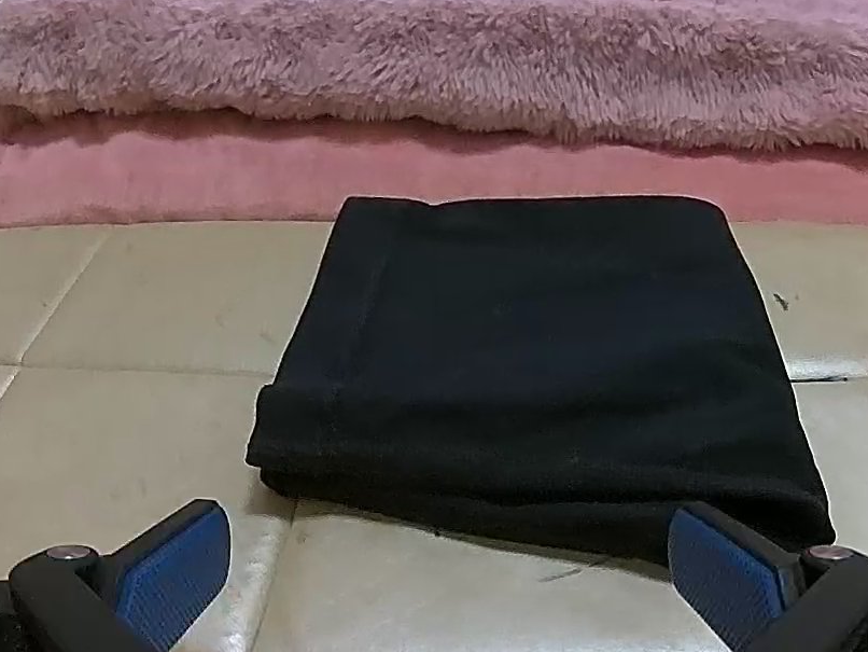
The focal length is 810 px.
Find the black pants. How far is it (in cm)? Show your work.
Pixel: (542, 366)
Edges: (271, 380), (789, 380)
Size in pixels = 789 - 271 = 518 px
Physical size ≈ 23.4 cm
Distance from the camera = focal length * physical size / size in pixels = 810 * 23.4 / 518 = 36.6 cm
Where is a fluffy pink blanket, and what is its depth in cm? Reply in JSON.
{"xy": [606, 11], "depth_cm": 53.2}
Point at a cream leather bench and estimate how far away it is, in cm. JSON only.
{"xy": [14, 420], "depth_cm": 39.1}
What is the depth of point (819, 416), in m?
0.361
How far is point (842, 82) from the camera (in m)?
0.523
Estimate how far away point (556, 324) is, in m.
0.372
